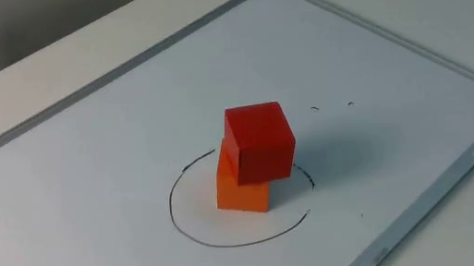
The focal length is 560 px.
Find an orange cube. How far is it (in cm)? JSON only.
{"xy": [245, 198], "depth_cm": 53.3}
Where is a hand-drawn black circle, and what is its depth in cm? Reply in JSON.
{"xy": [198, 240], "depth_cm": 52.7}
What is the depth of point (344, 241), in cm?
52.9
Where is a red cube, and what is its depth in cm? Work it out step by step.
Pixel: (259, 140)
Opposite edges: (252, 106), (265, 181)
Size in the image = √((265 - 252)² + (181 - 106)²) = 76 px
Physical size ≈ 6.7 cm
Distance = focal length × physical size / size in the image = 560 × 6.7 / 76 = 49.4 cm
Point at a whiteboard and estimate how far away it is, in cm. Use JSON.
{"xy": [54, 226], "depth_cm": 54.4}
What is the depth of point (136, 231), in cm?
53.7
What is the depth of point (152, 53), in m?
0.713
